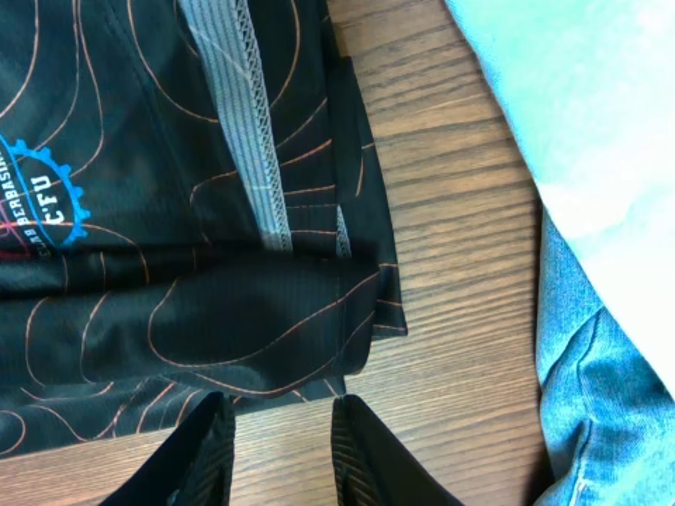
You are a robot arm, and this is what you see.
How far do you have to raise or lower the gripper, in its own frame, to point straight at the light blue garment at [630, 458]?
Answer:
down by 9.5cm
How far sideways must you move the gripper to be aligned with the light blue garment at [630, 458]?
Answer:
right by 15.4cm
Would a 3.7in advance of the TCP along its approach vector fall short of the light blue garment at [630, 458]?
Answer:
no
